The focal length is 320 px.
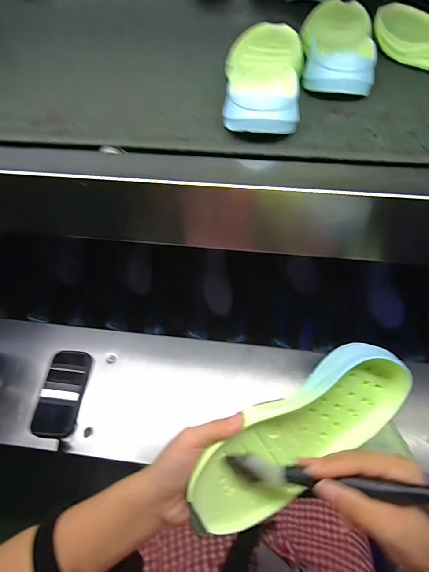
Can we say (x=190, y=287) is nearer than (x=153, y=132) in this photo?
No

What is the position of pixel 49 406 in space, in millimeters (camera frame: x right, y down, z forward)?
(-306, 225, 591)

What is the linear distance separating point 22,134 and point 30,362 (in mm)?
459

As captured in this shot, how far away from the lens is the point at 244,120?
32.9cm

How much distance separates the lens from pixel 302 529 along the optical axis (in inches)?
20.52

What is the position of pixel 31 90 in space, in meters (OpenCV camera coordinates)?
(-0.243, -0.259, 0.420)

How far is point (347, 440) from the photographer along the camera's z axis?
1.044 feet

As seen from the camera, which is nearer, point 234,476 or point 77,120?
point 234,476

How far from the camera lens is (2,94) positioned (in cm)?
41.5

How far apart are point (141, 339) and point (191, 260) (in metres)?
0.243

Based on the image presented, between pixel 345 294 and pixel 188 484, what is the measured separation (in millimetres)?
552

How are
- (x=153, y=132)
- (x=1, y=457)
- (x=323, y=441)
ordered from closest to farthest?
1. (x=323, y=441)
2. (x=153, y=132)
3. (x=1, y=457)

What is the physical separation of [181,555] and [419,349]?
602 millimetres

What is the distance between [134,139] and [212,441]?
1.056 ft

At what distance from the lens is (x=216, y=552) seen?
0.439 metres

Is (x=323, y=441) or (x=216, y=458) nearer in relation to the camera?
(x=216, y=458)

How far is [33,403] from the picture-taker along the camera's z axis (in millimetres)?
599

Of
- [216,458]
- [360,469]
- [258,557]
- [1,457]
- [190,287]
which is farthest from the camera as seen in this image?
[1,457]

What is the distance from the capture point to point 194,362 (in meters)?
0.644

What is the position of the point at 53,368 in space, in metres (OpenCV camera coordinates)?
(-0.320, 0.164, 0.631)

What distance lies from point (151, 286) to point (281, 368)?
37.5 centimetres

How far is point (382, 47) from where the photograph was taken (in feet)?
1.421

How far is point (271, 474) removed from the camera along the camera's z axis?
0.912 ft
